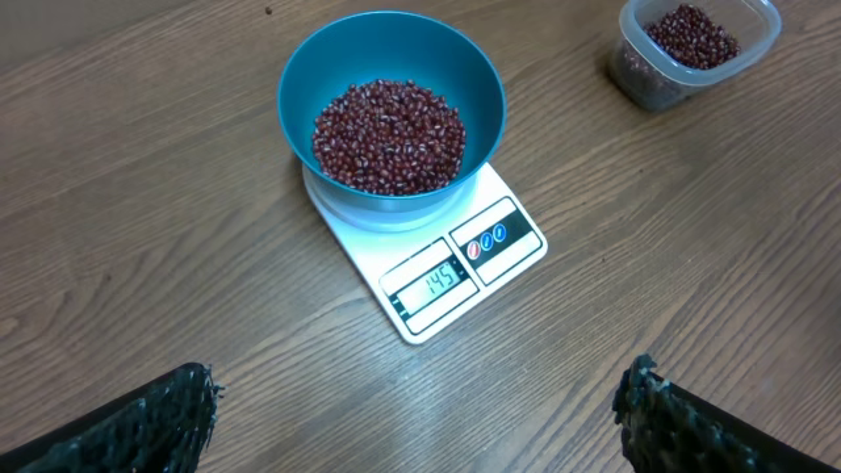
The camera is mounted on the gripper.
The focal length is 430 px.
Q1. At what distance from the camera does the white scale at pixel (436, 255) appear (centimetres)? A rough figure will do. Reply in plain English.
A1. About 36 centimeters from the camera.

Q2. In this wrist-cam shot, is the white scale at pixel (436, 255) on the left or the right side of the fingers? Reply in plain English.
A2. Confirmed: right.

Q3. Fingertips to the blue bowl at pixel (375, 45): how far (centimetres)? A rough figure will do. Reply in plain English.
A3. The fingertips are 33 centimeters from the blue bowl at pixel (375, 45).

